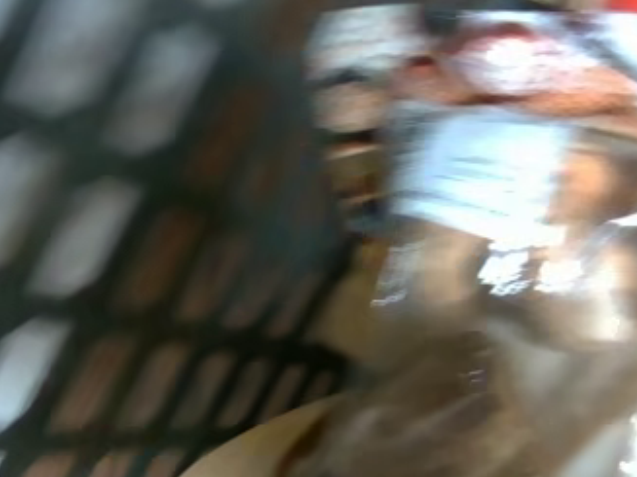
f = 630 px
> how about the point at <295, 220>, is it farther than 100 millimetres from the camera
yes
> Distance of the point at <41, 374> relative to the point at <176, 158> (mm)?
58 millimetres
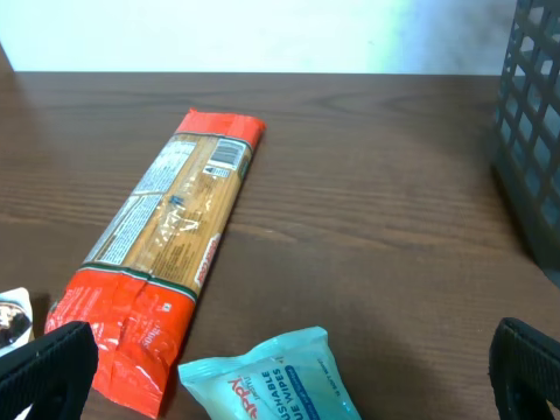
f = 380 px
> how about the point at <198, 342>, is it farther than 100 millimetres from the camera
yes
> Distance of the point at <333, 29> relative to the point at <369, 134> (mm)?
200 millimetres
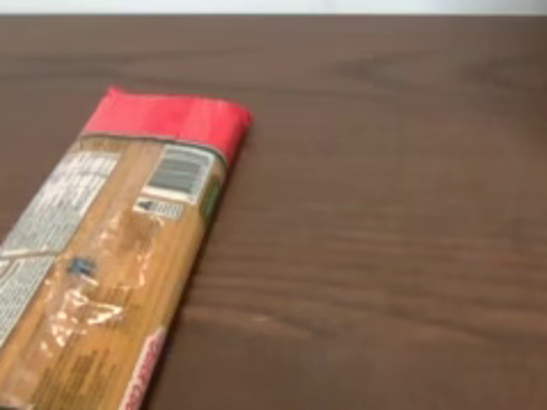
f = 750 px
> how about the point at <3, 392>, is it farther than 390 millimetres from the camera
no
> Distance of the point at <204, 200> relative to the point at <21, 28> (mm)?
326 millimetres
